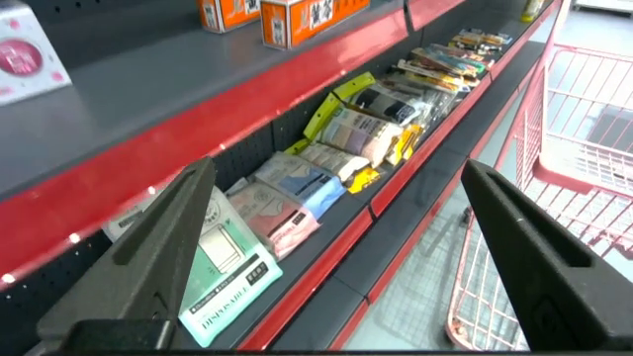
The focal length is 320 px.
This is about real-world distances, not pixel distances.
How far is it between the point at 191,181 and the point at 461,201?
147.0 cm

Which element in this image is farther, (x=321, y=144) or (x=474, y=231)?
(x=474, y=231)

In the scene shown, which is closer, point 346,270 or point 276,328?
point 276,328

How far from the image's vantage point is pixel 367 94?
2.936ft

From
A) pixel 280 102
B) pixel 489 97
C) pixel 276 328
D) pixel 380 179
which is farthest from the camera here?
pixel 489 97

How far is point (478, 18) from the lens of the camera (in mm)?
1575

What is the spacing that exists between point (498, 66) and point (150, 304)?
1.500 m

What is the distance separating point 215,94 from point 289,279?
427 mm

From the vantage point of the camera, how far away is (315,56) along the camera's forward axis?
1.086 ft

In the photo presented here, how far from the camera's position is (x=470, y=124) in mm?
1623

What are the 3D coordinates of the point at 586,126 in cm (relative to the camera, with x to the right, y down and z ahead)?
(157.5, -34.1, 190.6)

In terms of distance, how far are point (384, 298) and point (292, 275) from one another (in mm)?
601

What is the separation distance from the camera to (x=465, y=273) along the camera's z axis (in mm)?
1170

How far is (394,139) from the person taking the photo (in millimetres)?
819

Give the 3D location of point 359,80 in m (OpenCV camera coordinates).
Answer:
(0.125, -0.301, 0.948)

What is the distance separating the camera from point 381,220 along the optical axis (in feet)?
3.893

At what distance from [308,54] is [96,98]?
0.190m

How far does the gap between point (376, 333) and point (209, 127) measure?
0.958m

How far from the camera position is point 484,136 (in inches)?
61.87

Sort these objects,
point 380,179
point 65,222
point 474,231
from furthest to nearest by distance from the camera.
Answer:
1. point 474,231
2. point 380,179
3. point 65,222

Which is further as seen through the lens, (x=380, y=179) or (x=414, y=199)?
(x=414, y=199)

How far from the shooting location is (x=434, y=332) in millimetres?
1036

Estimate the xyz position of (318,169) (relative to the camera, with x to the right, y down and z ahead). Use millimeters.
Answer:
(6, -34, 763)
